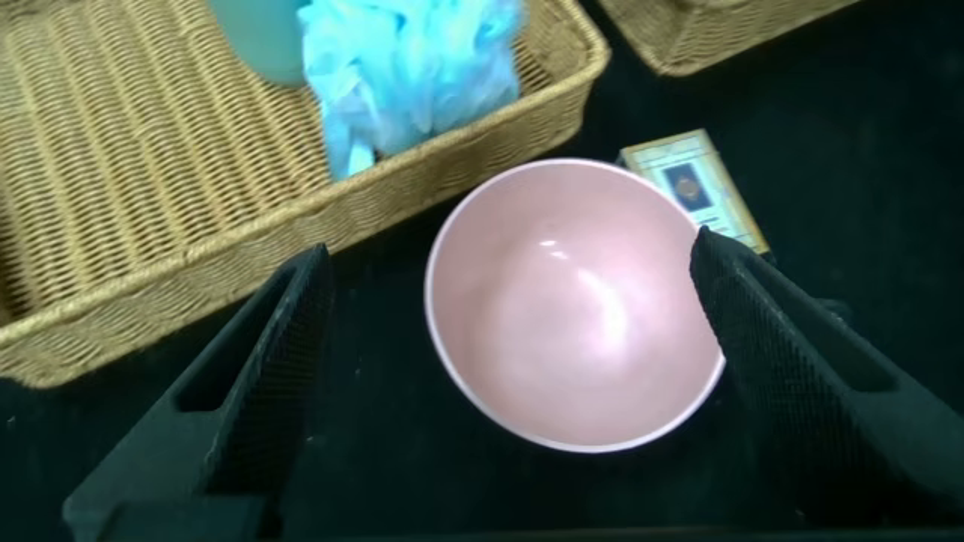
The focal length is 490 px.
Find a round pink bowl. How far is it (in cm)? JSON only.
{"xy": [580, 307], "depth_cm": 29.6}
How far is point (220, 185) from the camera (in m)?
0.323
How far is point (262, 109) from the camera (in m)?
0.344
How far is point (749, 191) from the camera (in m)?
0.339
